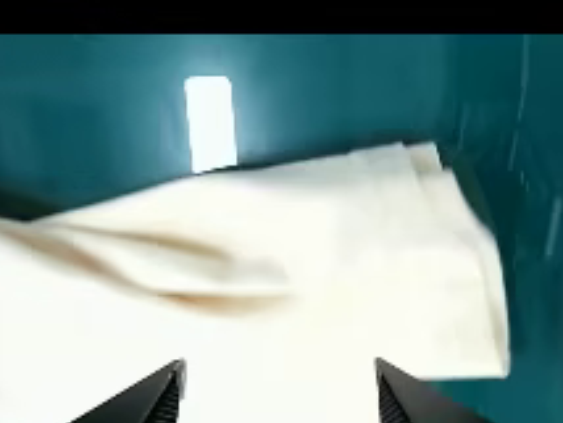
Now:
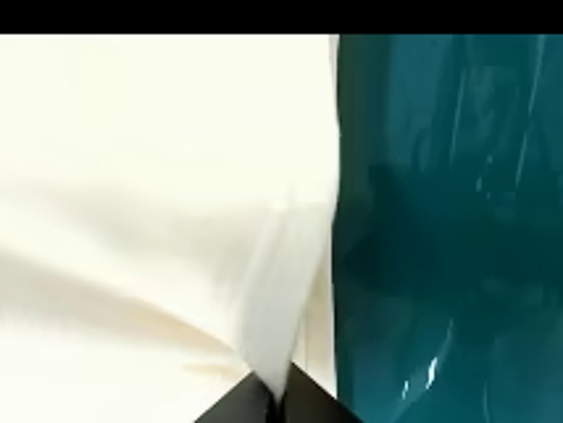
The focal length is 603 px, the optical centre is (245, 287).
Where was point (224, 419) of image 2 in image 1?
on the gripper
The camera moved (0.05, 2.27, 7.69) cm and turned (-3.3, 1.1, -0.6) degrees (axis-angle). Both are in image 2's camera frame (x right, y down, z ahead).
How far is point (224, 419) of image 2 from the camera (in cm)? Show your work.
Same point in image 1: it moves with the camera, so can't triangulate
Depth: about 12.5 cm
